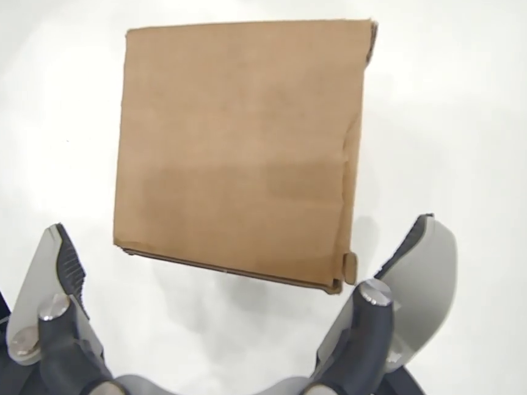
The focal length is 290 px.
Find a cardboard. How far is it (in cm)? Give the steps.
Location: (240, 123)
Edge pixels: (232, 271), (252, 22)
Span in the image = √((252 - 232)² + (271 - 22)²) = 250 px
Physical span ≈ 7.9 cm
Distance from the camera = focal length × physical span / span in the image = 290 × 7.9 / 250 = 9.2 cm
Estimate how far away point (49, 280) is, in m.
0.090
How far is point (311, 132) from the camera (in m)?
0.087
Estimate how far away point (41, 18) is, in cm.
19.7
